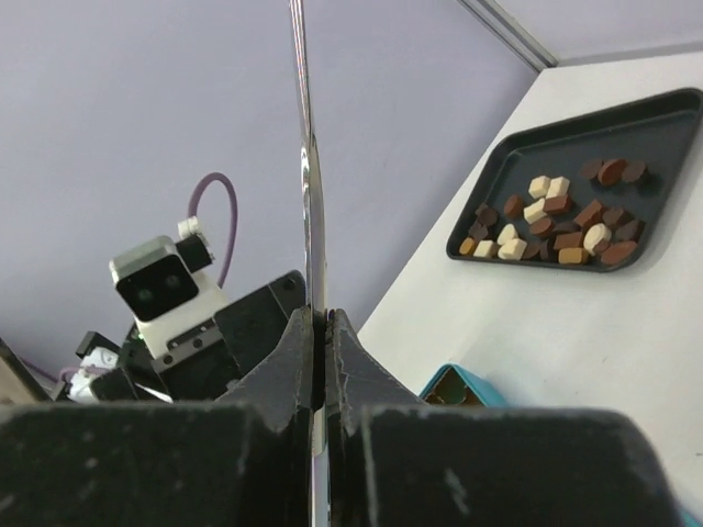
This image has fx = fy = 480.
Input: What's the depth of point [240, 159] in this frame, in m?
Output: Around 0.835 metres.
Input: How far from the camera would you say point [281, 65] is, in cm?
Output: Around 80.3 centimetres.
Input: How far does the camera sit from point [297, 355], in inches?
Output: About 4.0 inches.
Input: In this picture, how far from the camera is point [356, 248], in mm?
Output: 945 millimetres from the camera.
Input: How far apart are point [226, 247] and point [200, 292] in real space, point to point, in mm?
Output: Just about 596 millimetres.
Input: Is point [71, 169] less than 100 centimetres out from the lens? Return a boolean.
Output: true
